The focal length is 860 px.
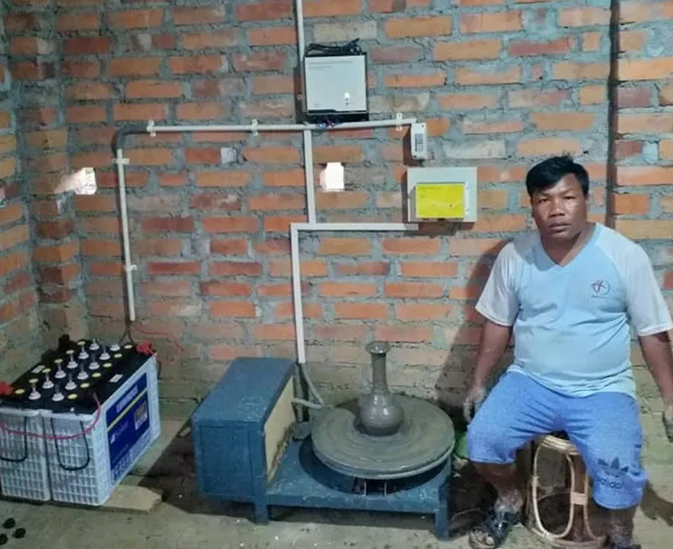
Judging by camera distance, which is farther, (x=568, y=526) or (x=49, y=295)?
(x=49, y=295)

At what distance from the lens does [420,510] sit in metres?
2.47

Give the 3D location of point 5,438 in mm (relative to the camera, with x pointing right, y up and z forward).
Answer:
(-1028, -509, 2656)

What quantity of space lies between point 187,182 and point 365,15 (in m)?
0.82

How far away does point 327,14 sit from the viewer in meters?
2.70

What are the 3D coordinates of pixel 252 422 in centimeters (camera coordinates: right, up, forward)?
(-24, -43, 249)

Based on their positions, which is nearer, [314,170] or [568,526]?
[568,526]

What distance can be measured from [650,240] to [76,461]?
6.15ft

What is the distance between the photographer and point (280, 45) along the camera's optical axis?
276cm

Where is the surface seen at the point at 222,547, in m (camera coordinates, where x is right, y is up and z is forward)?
(-0.33, -0.79, 2.48)

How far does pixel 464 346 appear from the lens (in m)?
2.89

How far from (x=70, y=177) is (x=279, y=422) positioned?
115cm

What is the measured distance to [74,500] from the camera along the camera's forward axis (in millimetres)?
2668

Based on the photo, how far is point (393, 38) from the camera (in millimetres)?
2678

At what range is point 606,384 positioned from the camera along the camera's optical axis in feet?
7.85

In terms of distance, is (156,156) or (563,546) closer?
(563,546)

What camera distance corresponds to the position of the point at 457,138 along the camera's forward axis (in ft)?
8.89

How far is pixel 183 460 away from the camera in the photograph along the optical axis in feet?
9.62

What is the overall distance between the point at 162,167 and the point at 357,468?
48.9 inches

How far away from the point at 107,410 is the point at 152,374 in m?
0.36

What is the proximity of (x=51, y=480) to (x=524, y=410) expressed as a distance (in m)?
1.46
